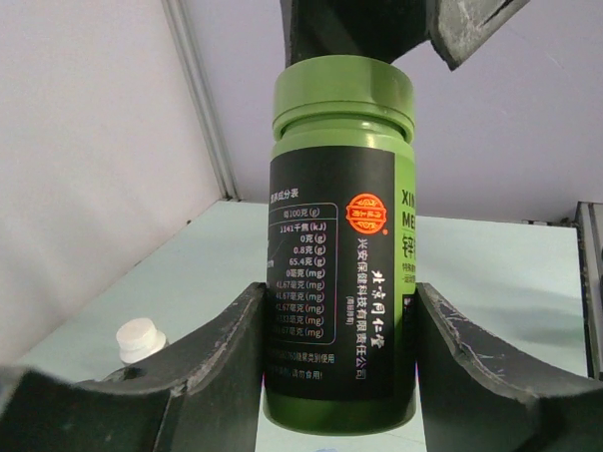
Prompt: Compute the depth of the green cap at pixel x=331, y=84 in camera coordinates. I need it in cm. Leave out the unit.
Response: 13.0

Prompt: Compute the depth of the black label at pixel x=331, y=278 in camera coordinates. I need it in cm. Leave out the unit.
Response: 12.2

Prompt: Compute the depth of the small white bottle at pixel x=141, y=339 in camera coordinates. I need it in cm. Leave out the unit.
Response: 46.4

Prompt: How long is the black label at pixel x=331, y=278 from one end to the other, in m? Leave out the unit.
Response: 0.072

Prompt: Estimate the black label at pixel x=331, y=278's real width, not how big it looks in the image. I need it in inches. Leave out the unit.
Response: 1.5

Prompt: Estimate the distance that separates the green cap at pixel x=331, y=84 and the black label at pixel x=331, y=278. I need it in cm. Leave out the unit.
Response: 5.9

